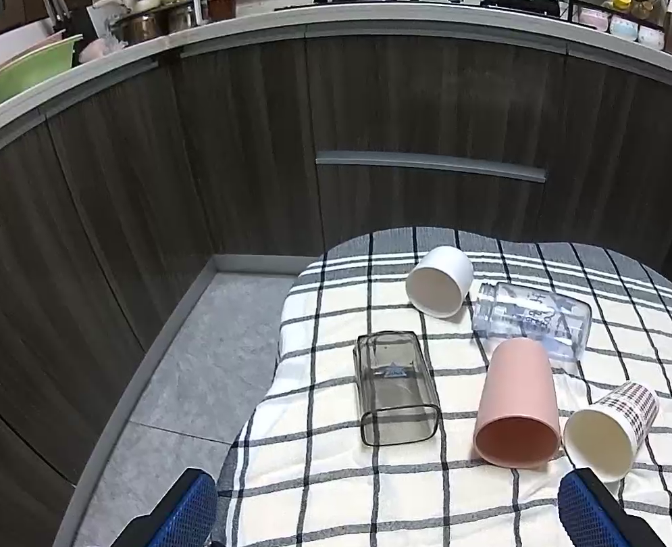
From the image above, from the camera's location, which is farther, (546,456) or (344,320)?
(344,320)

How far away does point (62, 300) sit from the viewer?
28.87 inches

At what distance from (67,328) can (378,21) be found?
93.8cm

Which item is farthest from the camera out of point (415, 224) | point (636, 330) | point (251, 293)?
point (251, 293)

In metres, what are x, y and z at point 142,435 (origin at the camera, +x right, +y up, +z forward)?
(-0.509, -0.385, 0.930)

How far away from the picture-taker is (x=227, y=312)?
50.33 inches

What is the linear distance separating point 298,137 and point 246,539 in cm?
96.6

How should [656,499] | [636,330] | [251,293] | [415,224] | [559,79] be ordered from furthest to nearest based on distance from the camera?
[251,293]
[415,224]
[559,79]
[636,330]
[656,499]

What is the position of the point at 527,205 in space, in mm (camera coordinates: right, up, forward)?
(492, 197, 1008)

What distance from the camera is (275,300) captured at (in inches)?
51.14

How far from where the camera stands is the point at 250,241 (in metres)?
1.311

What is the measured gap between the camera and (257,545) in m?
0.279

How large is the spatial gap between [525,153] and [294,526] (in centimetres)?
95.9

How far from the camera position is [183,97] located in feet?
3.427

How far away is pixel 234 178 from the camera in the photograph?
118.0cm

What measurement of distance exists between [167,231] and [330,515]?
3.249ft

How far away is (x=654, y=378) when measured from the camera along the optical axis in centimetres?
36.6

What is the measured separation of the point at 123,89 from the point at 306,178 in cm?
55.3

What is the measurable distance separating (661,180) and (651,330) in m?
0.674

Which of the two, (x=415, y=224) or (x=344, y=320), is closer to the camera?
(x=344, y=320)

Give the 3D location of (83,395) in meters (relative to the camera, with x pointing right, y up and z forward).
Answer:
(-0.578, -0.238, 0.784)

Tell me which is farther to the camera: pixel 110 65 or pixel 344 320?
pixel 110 65

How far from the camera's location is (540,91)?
82.6 cm
